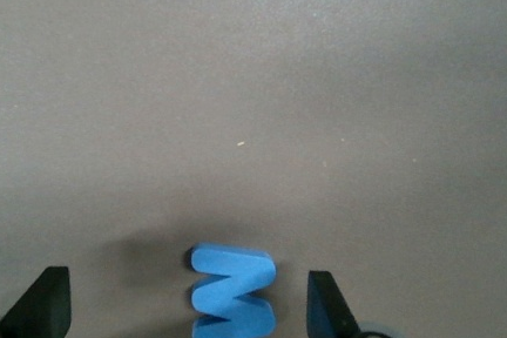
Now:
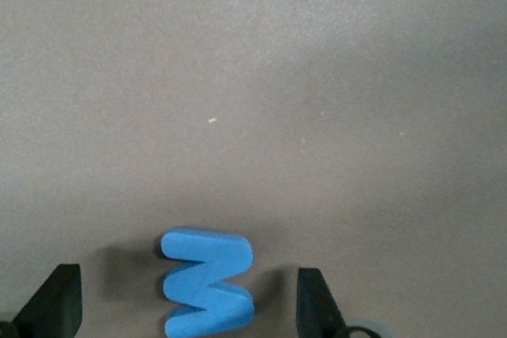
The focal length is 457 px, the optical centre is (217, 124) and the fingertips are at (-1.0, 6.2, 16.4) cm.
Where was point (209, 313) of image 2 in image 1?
[234, 324]
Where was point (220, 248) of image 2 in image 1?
[245, 263]
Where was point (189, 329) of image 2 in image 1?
out of view
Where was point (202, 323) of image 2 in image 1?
[227, 332]
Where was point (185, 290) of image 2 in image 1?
[212, 302]
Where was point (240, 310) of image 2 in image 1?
[262, 321]
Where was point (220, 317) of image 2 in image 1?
[244, 327]
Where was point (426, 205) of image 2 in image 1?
[432, 207]
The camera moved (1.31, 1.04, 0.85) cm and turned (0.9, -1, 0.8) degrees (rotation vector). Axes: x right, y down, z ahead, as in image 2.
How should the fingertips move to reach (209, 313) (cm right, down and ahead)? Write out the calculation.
Match in image 1: (234, 324)
Lens distortion: small
With the camera's turn undone = (234, 324) rotated by (-0.9, 1, -0.8) degrees = (245, 332)
Parallax in x = 245 − 209 = 36 px
Pixels from centre = 245 − 217 = 28 px
Depth = (focal length × move right − pixels from centre × move ahead) / parallax = (457 × 1.31 − 28 × 0.85) / 36 = (598.67 − 23.8) / 36 = 574.87 / 36 = 16.0 cm
Right of the camera = (x − centre x) × depth / focal length = (209 − 217) × 16.0 / 457 = -0.3 cm
Down from the camera = (y − centre y) × depth / focal length = (313 − 124) × 16.0 / 457 = 6.6 cm
From the fingertips = (right, down, depth) − fingertips = (-0.3, 6.6, 16.0) − (-1.0, 6.2, 16.4) = (0.7, 0.4, -0.4) cm
Would closing now pinch that exact spot? yes
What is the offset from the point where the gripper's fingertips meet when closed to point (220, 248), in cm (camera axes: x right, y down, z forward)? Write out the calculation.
Match in image 1: (245, 263)
Lens distortion: small
With the camera's turn undone = (245, 263) rotated by (-0.9, 1, -0.8) degrees = (255, 271)
Parallax in x = 255 − 220 = 35 px
Pixels from centre = 255 − 217 = 38 px
Depth = (focal length × move right − pixels from centre × move ahead) / parallax = (457 × 1.31 − 38 × 0.85) / 35 = (598.67 − 32.3) / 35 = 566.37 / 35 = 16.2 cm
Right of the camera = (x − centre x) × depth / focal length = (220 − 217) × 16.2 / 457 = 0.1 cm
Down from the camera = (y − centre y) × depth / focal length = (248 − 124) × 16.2 / 457 = 4.4 cm
From the fingertips = (right, down, depth) − fingertips = (0.1, 4.4, 16.2) − (-1.0, 6.2, 16.4) = (1.1, -1.8, -0.2) cm
Would closing now pinch that exact spot? no
